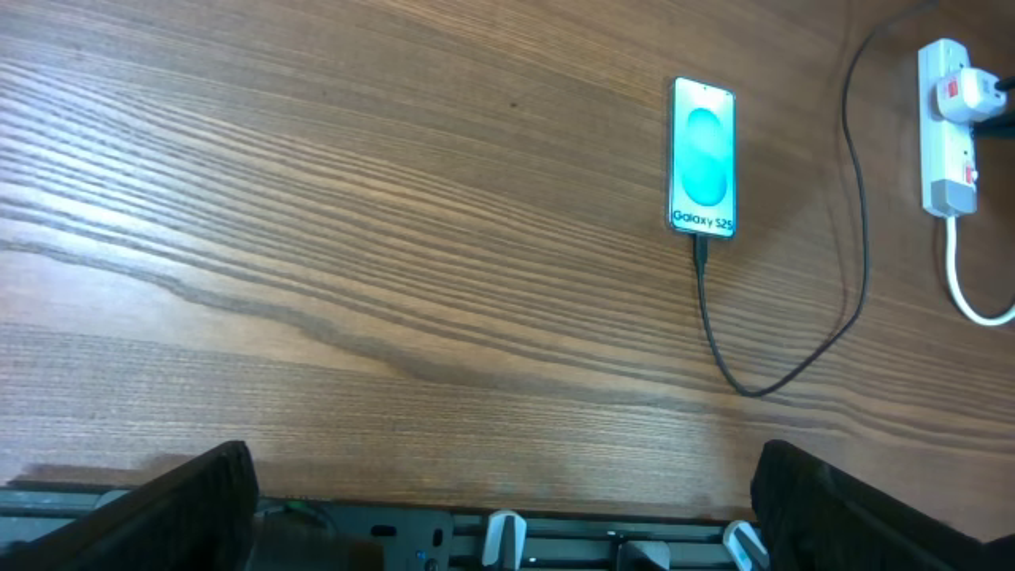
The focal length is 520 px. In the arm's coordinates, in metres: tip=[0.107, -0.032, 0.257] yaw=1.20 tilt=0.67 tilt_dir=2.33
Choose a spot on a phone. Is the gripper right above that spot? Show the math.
Phone: pixel (703, 145)
Spot straight below the gripper: (376, 388)
Offset right in the image ≈ 0.278 m
Offset up in the image ≈ 0.217 m
Image right, in the arm's axes = (cos(yaw), sin(yaw)) = (cos(1.20), sin(1.20)) = (0.362, 0.932)
Image up, in the arm's axes = (-sin(yaw), cos(yaw)) = (-0.932, 0.362)
Move = offset right × image right + offset up × image up = 0.278 × (0.362, 0.932) + 0.217 × (-0.932, 0.362) = (-0.102, 0.338) m
Goal = tip + move = (0.107, -0.032) + (-0.102, 0.338) = (0.005, 0.306) m
Length of the move = √((-0.102)² + 0.338²) = 0.353 m
Lined up (within 0.02 m)? 0.353 ≥ 0.02, so no
